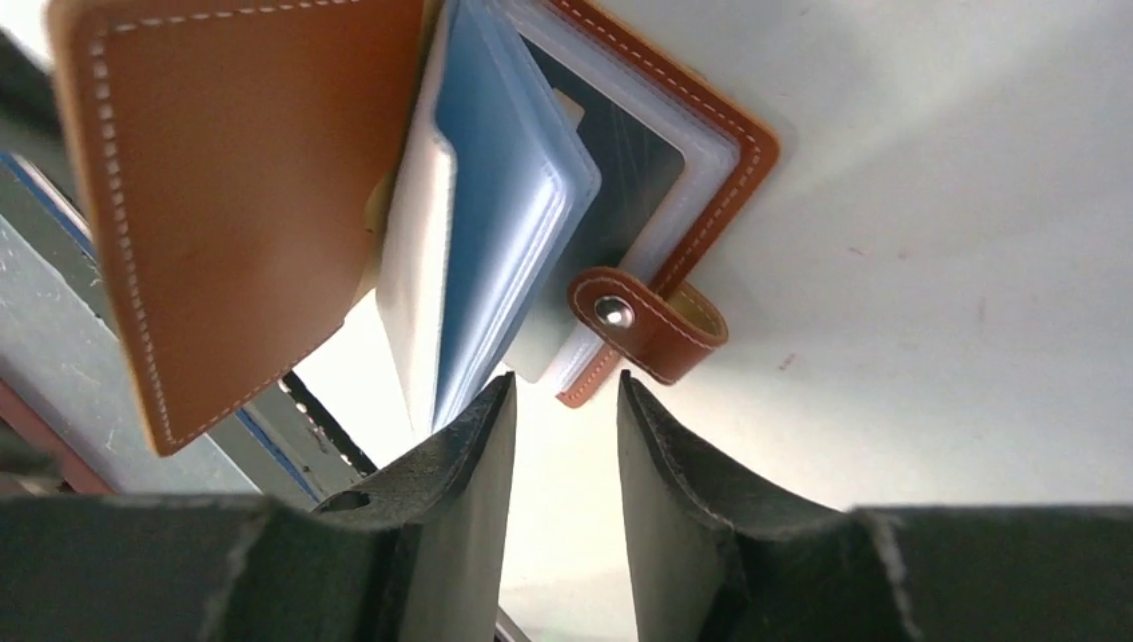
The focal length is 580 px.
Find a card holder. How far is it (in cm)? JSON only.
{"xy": [249, 133], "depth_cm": 9.0}
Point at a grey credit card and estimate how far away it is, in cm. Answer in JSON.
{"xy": [639, 161], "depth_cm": 11.4}
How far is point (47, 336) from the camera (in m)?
0.40
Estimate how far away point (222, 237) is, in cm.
10.0
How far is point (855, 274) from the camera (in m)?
0.12
